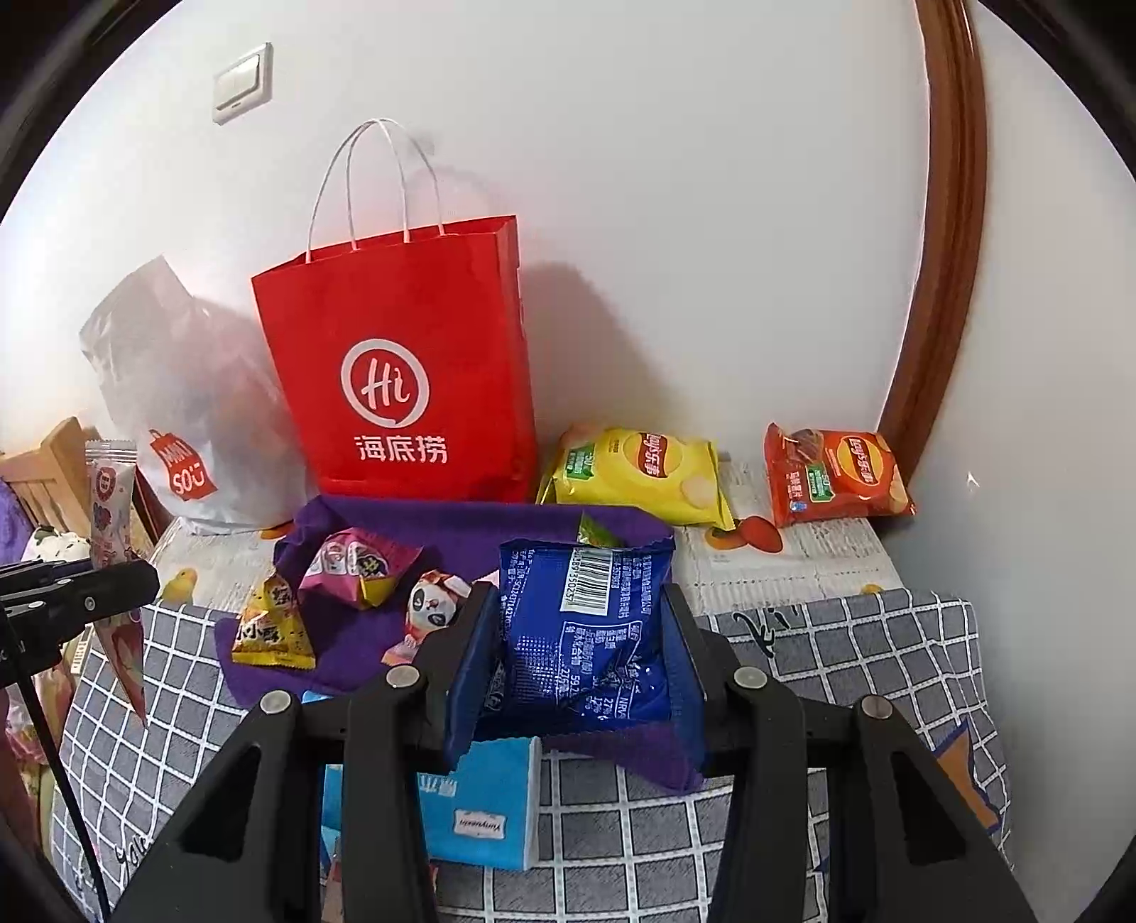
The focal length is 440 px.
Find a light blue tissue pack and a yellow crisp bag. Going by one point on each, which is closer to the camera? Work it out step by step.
Light blue tissue pack: at (490, 810), depth ≈ 17.5 cm
Yellow crisp bag: at (640, 473), depth ≈ 42.0 cm
Comparison: 17.5 < 42.0
Answer: light blue tissue pack
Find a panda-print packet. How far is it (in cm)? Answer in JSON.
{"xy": [434, 604], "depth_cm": 27.2}
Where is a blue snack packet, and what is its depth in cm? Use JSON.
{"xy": [586, 632], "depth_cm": 10.2}
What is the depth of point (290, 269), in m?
0.262
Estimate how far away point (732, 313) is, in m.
0.418
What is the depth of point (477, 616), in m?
0.098
